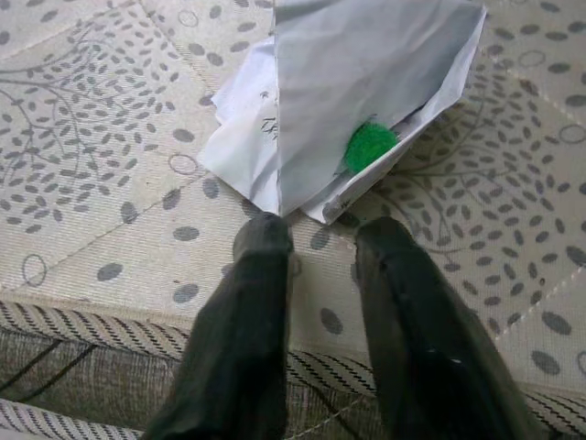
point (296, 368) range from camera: 111 mm
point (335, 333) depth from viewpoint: 115 mm
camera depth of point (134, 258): 126 mm
